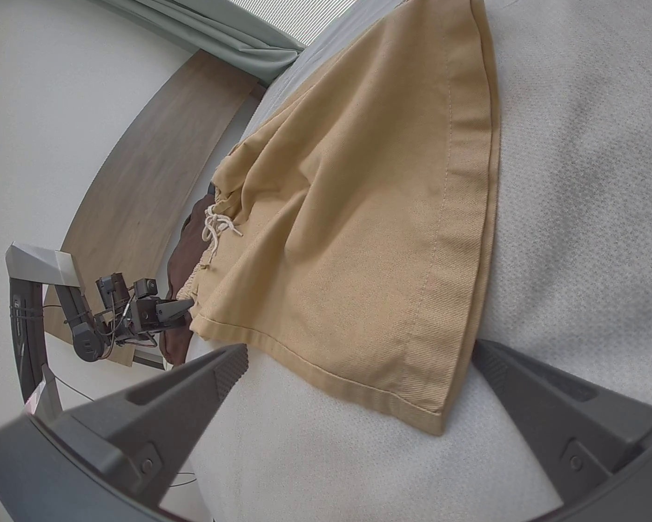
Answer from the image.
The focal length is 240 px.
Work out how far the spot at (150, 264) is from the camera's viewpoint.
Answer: 82.6 centimetres.
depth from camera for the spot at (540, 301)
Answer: 5.3 centimetres.
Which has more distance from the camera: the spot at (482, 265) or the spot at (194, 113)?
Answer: The spot at (194, 113).
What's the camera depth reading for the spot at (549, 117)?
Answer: 5.6 centimetres.
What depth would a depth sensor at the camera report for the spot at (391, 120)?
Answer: 10.8 centimetres.
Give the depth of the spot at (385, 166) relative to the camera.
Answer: 11.7 centimetres.
